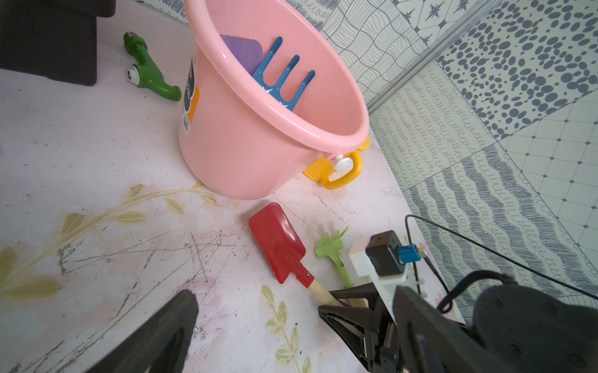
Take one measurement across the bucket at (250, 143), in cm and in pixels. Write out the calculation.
Actual span ~ 21.1 cm
Opposite edges: (184, 99), (363, 99)
Span in the image = 363 - 184 = 179 px
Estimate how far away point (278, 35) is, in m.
0.290
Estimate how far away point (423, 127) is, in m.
0.717
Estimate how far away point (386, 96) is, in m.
0.811
